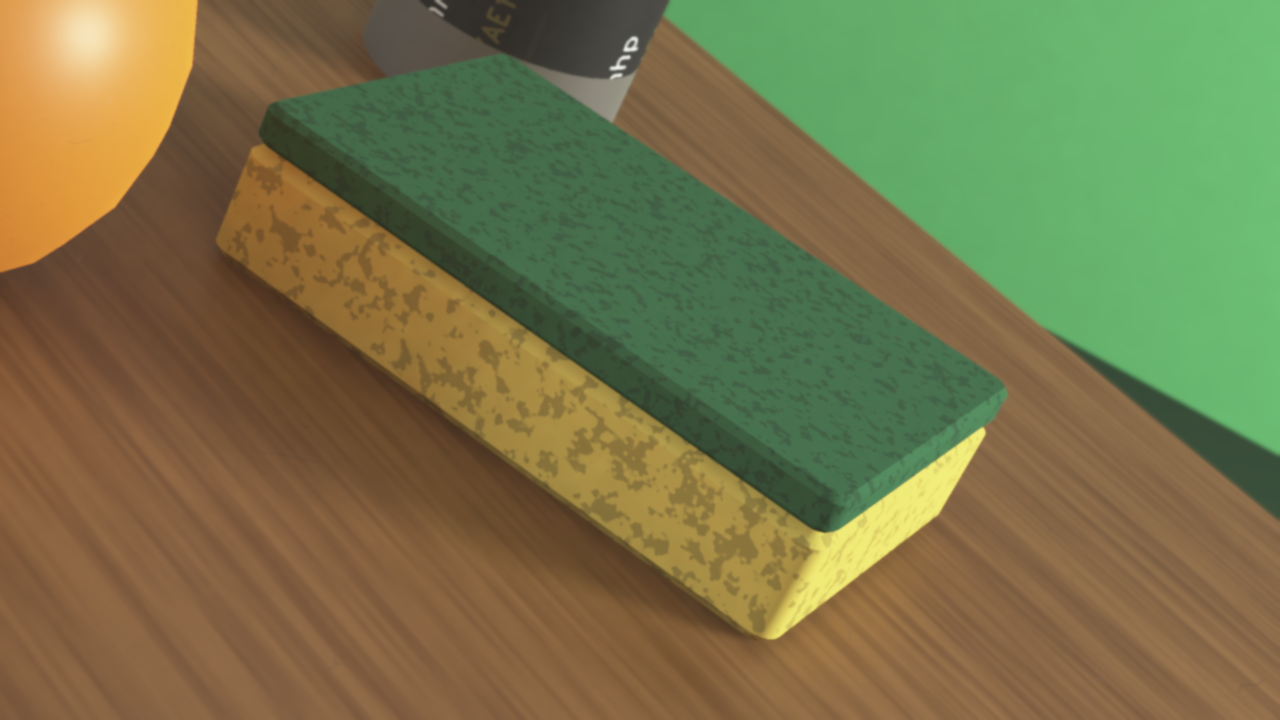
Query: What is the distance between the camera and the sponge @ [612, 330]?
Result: 30.1 centimeters
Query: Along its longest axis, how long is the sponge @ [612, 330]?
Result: 10.7 centimeters
